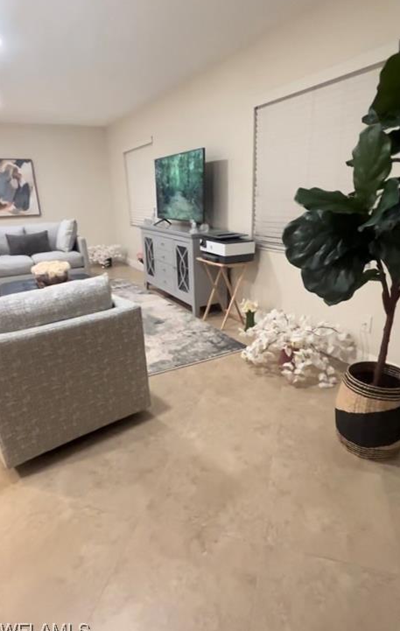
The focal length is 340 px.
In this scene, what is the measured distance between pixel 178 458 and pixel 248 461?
1.11 ft

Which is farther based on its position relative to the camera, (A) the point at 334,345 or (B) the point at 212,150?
(B) the point at 212,150

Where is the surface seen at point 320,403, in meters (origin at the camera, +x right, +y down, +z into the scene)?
(0.74, 0.54, 2.12)

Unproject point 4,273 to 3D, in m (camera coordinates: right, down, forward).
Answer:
(-2.40, -0.52, 4.20)

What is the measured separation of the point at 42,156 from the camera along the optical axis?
569cm

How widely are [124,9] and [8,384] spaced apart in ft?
7.92

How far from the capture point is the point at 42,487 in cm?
155

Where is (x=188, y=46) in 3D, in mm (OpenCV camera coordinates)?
(-94, -2214, 2828)

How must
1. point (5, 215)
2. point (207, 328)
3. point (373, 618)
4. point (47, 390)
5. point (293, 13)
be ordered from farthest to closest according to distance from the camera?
point (5, 215) > point (207, 328) > point (293, 13) > point (47, 390) > point (373, 618)

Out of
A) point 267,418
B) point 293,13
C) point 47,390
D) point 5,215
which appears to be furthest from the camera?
point 5,215

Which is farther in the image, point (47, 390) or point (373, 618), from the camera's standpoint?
point (47, 390)

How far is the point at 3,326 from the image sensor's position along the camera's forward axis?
1.53 m

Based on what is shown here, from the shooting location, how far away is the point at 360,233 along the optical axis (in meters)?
1.35

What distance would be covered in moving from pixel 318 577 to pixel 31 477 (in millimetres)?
1280

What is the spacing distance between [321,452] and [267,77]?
276cm

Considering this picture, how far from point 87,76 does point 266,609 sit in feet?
13.9

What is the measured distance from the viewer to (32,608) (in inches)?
43.7

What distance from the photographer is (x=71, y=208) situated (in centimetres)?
616

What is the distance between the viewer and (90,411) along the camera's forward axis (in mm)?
1772

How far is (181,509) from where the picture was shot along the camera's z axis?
1432 millimetres

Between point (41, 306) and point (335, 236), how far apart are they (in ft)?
4.37

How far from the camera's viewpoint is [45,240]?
4773 millimetres

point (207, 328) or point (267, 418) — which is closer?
point (267, 418)
